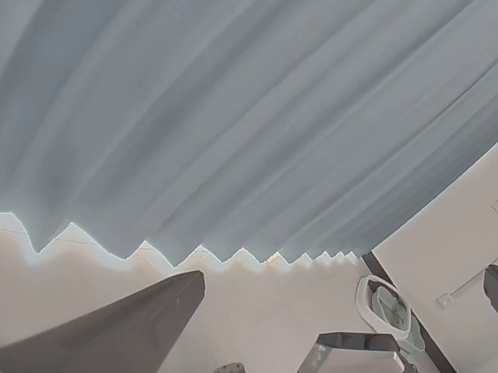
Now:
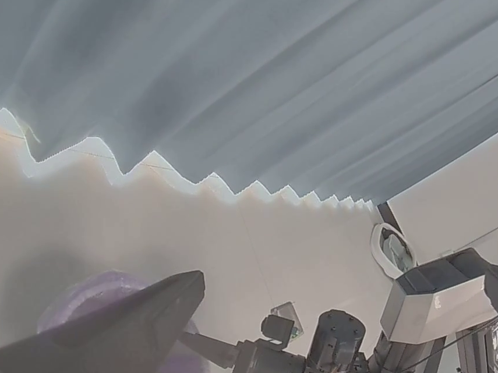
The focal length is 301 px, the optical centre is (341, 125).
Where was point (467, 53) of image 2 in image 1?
[413, 76]
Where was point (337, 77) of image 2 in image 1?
[250, 123]
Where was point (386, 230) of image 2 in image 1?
[373, 282]
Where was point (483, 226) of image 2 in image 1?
[483, 261]
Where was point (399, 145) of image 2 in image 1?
[364, 191]
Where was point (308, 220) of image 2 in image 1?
[275, 286]
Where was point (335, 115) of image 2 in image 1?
[268, 167]
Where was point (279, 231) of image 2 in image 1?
[237, 302]
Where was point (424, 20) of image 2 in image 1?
[341, 40]
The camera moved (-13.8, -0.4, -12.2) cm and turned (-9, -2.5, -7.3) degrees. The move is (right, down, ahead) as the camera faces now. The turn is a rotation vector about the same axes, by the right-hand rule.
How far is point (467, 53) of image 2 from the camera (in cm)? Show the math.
In image 1: (413, 76)
Lens distortion: too large to triangulate
Depth by eye: about 85.9 cm
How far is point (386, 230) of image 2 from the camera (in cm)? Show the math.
In image 1: (373, 282)
Lens distortion: too large to triangulate
Depth by eye: about 206.0 cm
